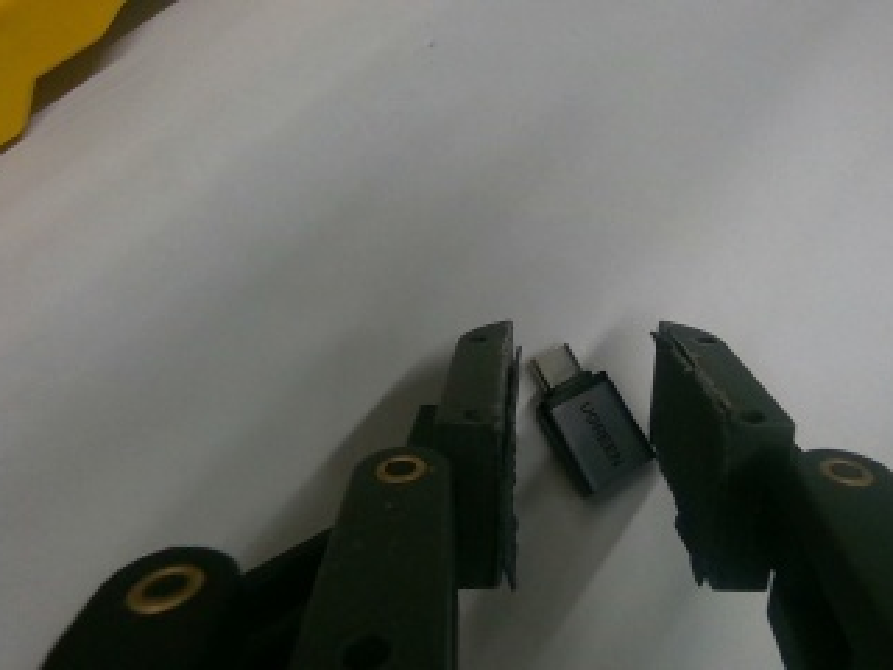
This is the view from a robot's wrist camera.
The span of the small USB adapter along its longest direction is 28 mm.
The span of the small USB adapter from edge to edge is 15 mm.
